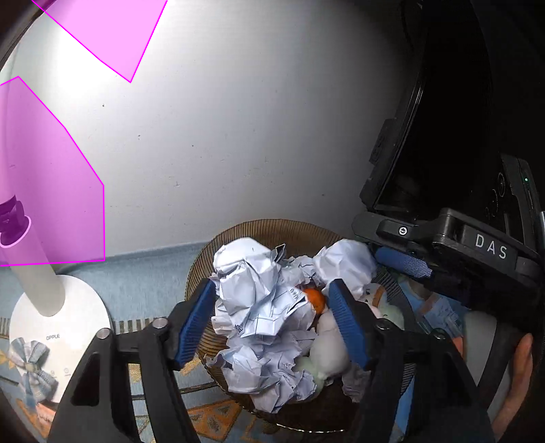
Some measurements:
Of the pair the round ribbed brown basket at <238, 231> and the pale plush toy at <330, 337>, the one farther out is the round ribbed brown basket.
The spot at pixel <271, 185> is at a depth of 26.4 centimeters.
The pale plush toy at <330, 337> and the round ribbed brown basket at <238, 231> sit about 16.2 centimeters from each other.
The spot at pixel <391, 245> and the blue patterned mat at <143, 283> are 26.2 centimeters apart.
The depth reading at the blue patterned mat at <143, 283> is 21.9 centimeters.
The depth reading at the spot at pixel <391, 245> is 11.9 centimeters.
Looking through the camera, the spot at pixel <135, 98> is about 13.1 centimeters away.
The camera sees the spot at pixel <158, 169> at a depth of 18.5 centimeters.
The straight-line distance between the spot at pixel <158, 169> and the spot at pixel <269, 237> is 17.3 centimeters.
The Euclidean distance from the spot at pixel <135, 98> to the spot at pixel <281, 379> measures 25.3 centimeters.
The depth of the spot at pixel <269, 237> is 29.6 centimeters.
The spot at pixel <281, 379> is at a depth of 11.4 centimeters.
